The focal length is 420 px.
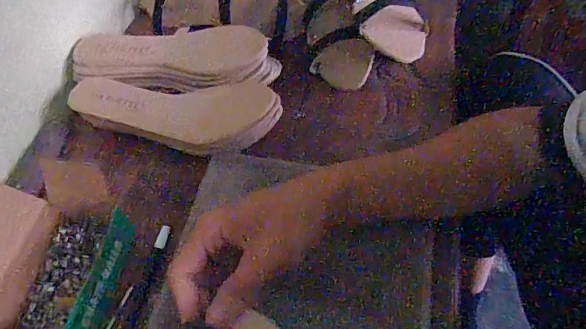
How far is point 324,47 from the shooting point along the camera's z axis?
489 millimetres

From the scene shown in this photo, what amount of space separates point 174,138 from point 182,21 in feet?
0.72

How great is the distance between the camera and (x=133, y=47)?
0.51m

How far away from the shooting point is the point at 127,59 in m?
0.50

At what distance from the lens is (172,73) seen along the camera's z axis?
1.578 feet

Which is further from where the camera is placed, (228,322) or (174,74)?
(174,74)

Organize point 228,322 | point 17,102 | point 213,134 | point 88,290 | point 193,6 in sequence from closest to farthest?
point 228,322, point 88,290, point 213,134, point 17,102, point 193,6

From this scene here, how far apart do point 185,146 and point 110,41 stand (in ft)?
0.59

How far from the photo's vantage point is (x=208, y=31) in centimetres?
50.3

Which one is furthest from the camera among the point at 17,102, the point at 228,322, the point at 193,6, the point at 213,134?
the point at 193,6

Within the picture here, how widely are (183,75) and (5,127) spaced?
202 mm

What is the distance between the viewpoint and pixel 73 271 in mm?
370

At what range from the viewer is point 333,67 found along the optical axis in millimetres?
500

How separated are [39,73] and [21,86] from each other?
27 millimetres

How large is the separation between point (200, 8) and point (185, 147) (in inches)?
8.76

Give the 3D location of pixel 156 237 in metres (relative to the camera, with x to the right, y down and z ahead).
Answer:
(-0.127, 0.068, 0.391)

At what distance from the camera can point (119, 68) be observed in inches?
18.99

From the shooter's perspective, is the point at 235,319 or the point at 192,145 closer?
the point at 235,319

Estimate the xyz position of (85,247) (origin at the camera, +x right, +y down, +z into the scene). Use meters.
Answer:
(-0.188, 0.075, 0.380)

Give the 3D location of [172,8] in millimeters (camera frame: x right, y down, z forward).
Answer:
(-162, -211, 565)

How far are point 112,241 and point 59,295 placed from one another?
0.198 ft

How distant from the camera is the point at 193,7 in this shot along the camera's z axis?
0.55m

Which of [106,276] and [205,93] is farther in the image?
[205,93]
